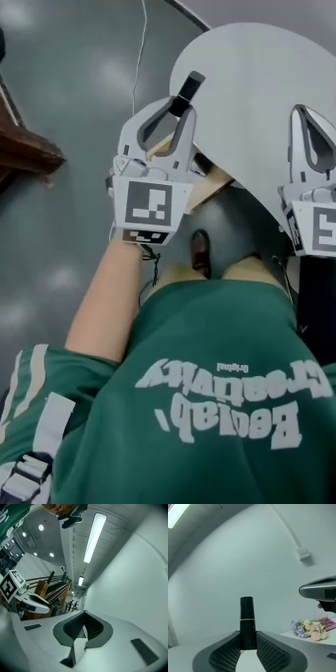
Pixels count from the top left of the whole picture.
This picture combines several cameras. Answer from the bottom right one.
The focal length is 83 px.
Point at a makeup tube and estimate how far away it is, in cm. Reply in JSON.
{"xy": [246, 616], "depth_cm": 11.1}
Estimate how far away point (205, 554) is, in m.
1.029
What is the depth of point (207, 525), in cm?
102.5
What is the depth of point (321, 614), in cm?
51.3
